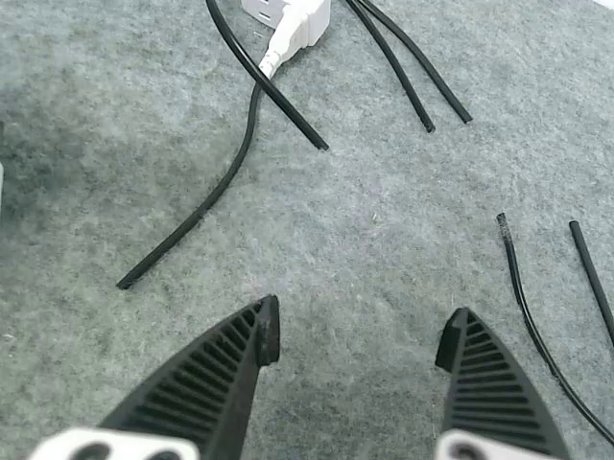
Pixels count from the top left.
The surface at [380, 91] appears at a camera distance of 0.233 m.
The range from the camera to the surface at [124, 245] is 0.167 m.
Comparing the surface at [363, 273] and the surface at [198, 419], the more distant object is the surface at [363, 273].
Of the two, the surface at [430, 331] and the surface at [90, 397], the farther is the surface at [430, 331].
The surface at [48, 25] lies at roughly 0.201 m from the camera.
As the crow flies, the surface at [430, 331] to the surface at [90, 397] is 0.129 m.
